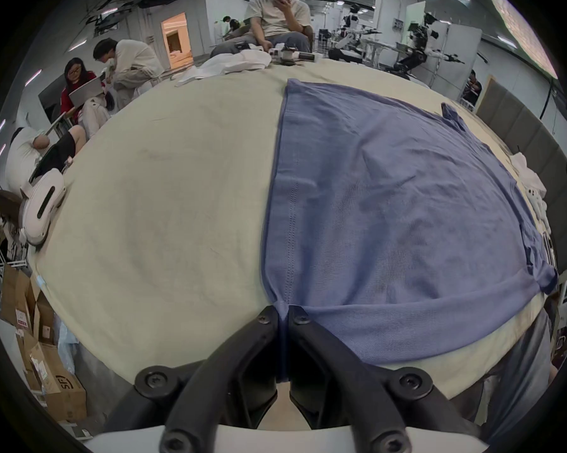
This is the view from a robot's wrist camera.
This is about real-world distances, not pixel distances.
From the spot at x=175, y=275 to the spot at x=205, y=138 it is 182 mm.
The depth of the spot at x=238, y=143 exceeds that of the spot at x=186, y=295 by 83 mm.
The spot at x=175, y=275 has a depth from the camera of 121 mm.
The photo places the spot at x=325, y=95 at a depth of 265 mm.
The distance from the camera to the spot at x=417, y=283 is 122 mm.
Behind the spot at x=252, y=242, at a greater camera distance, sits the spot at x=205, y=138, by 73 mm.
The 3D distance between the spot at x=325, y=95 and the spot at x=238, y=143 comes to 202 mm.
